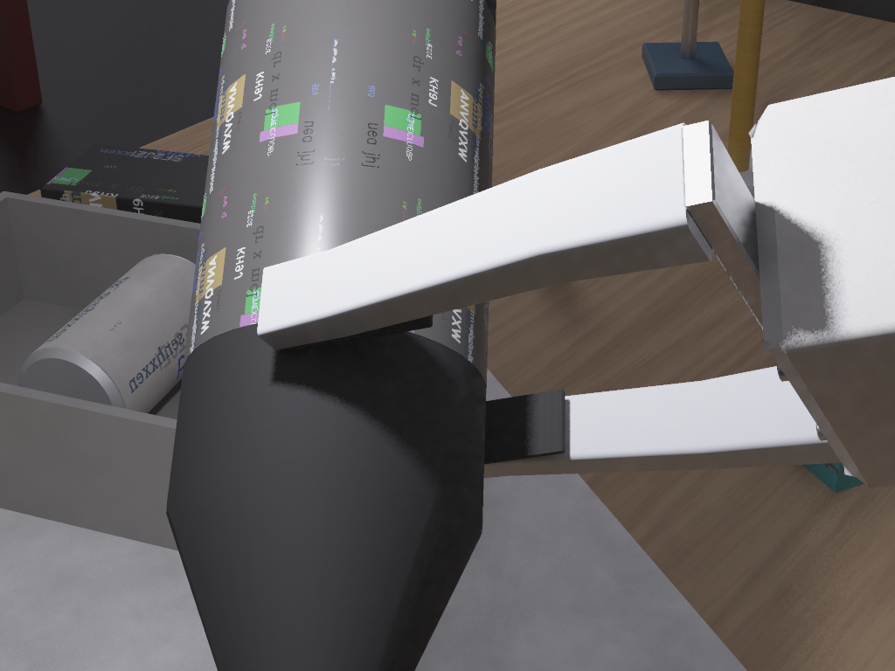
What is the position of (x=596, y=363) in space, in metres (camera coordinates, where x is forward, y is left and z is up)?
(0.920, -0.089, -0.017)

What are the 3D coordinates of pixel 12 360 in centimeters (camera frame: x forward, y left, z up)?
(92.4, 26.2, -1.5)

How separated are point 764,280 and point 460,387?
0.285 ft

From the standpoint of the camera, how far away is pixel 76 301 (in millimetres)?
976

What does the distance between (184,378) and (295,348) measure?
0.133ft

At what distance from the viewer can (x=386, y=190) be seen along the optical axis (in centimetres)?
36.9

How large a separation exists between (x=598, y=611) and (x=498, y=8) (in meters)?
0.890

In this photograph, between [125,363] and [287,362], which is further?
[125,363]

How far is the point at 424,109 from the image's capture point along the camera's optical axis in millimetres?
384

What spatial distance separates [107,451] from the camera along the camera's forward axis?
753 millimetres

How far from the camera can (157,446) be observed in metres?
0.739

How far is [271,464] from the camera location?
337 mm

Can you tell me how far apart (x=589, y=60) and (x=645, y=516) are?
66.9 centimetres

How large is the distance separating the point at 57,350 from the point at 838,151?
0.578 metres

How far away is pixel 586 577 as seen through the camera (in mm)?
747

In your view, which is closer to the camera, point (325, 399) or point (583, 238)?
point (583, 238)

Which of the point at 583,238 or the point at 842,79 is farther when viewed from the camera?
the point at 842,79

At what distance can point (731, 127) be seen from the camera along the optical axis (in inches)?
43.65

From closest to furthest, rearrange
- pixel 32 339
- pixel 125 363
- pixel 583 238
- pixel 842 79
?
pixel 583 238 → pixel 125 363 → pixel 32 339 → pixel 842 79

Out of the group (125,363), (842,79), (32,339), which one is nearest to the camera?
(125,363)

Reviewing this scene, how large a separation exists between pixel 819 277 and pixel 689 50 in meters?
1.059

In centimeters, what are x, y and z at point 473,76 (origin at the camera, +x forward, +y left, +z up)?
(40.3, -0.7, 6.8)

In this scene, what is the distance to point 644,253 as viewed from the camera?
296 mm
